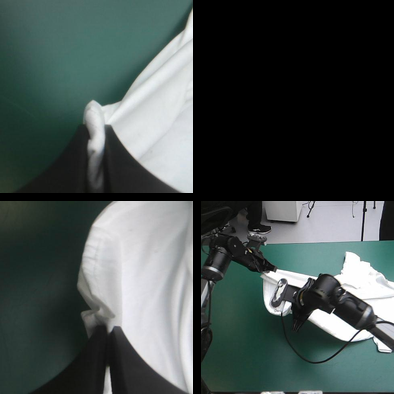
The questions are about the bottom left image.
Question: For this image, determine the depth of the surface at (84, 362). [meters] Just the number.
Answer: 0.082

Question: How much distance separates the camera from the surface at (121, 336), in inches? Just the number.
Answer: 4.0

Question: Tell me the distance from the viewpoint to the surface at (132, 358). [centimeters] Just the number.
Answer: 8.4

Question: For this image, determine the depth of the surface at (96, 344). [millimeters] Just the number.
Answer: 96

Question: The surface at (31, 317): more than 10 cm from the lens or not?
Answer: Yes

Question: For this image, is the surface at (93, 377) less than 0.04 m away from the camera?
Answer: No

